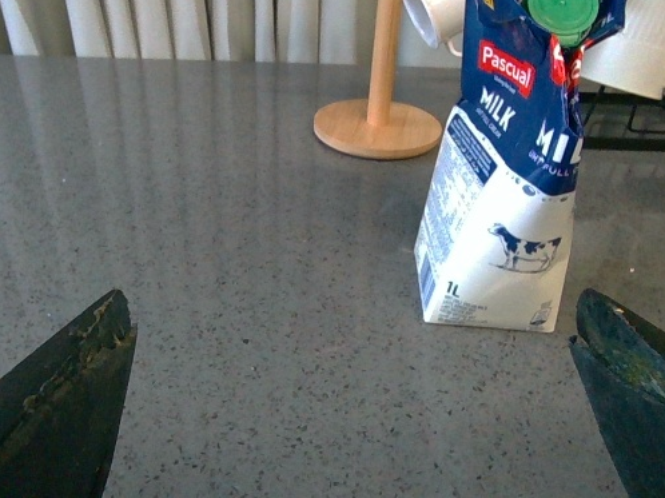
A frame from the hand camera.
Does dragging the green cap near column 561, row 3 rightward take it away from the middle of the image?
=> yes
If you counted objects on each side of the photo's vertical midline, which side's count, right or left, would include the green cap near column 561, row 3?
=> right
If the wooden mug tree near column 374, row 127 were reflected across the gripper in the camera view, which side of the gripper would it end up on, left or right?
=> left
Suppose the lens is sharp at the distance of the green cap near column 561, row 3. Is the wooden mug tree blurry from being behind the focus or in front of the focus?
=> behind the focus
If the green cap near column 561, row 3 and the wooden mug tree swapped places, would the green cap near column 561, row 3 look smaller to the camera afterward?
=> yes
